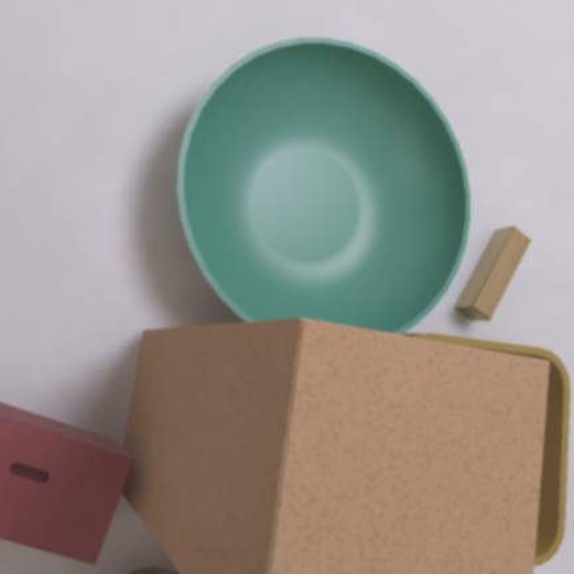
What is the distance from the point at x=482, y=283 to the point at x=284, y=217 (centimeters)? 12.0 centimetres
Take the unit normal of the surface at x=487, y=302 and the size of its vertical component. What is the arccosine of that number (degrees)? 0°
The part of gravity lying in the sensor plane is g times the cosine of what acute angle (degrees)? 69°
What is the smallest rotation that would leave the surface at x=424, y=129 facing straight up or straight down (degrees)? 62°
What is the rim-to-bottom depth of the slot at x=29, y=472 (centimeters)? 0.5 centimetres
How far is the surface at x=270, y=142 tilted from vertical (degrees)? 88°
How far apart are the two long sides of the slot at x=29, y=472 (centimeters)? 0.5 centimetres
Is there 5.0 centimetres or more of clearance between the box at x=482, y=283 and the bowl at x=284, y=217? no
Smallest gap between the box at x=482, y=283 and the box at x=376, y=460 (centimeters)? 11.4 centimetres
